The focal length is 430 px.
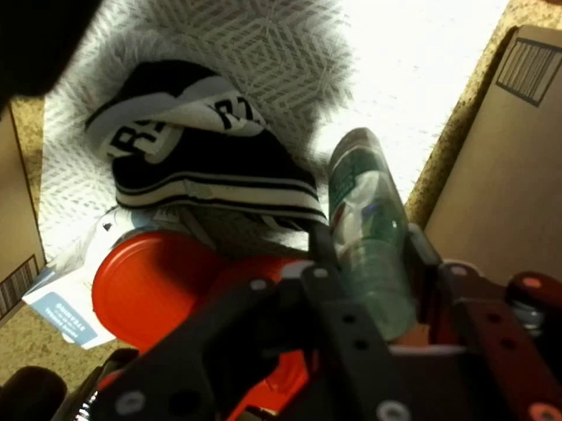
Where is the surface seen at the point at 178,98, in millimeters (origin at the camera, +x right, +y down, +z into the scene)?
(-77, -85, 325)

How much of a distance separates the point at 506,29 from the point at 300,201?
0.22 meters

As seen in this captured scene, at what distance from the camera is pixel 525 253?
0.27 m

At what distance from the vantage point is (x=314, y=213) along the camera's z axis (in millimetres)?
399

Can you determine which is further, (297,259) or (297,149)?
(297,259)

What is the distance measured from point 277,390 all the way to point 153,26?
1.186ft

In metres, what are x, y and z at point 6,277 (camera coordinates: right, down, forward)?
(-0.277, 0.068, 0.437)

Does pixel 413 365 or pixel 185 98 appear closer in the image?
pixel 413 365

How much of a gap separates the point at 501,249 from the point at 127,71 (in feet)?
1.02

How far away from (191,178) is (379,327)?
0.923 feet

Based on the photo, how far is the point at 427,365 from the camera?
0.09 m

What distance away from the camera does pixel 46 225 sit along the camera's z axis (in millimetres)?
482

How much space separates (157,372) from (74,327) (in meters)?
0.44

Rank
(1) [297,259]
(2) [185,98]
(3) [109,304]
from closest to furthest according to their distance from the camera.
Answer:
(2) [185,98] → (3) [109,304] → (1) [297,259]

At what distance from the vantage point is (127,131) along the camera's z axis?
0.32 meters

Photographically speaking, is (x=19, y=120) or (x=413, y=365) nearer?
(x=413, y=365)

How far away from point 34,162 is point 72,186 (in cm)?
4.3

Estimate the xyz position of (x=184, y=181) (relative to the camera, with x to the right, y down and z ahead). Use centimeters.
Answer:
(-8.8, -2.6, 39.1)

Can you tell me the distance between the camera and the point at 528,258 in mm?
267

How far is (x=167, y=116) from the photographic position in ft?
1.04

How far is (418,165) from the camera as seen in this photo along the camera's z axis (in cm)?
40.8

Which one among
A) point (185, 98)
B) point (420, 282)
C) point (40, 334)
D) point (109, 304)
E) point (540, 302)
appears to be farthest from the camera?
point (40, 334)

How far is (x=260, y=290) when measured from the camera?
117 millimetres
